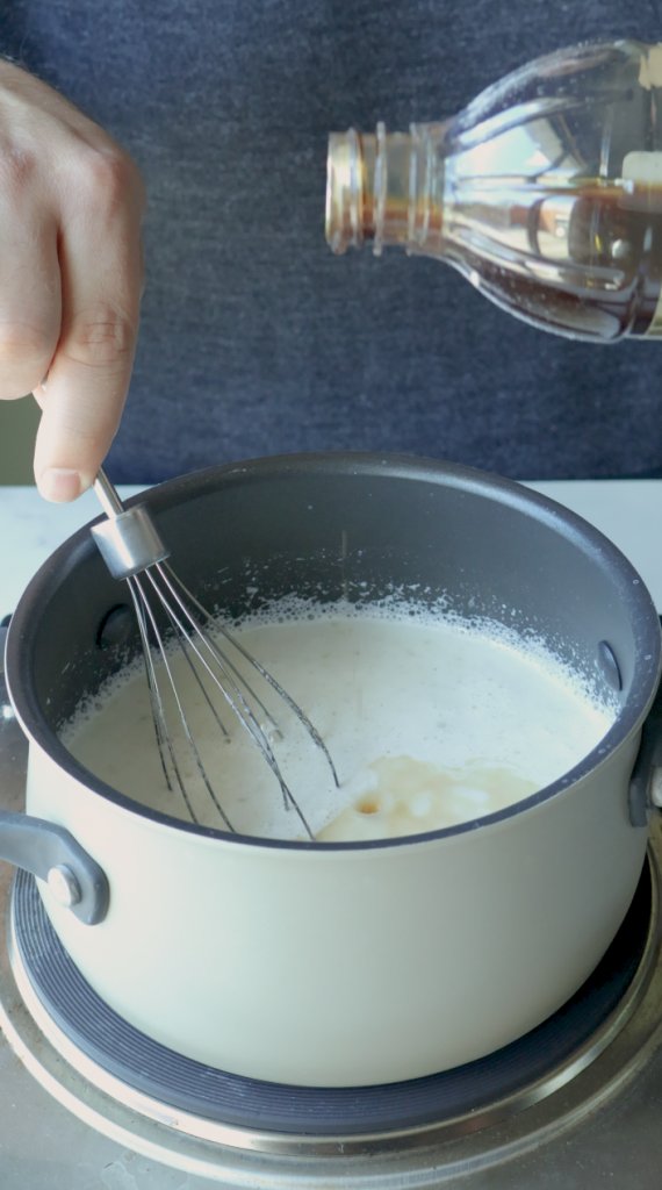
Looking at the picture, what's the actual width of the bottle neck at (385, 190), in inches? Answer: 1.1 in
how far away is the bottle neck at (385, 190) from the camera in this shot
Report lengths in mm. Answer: 346 mm
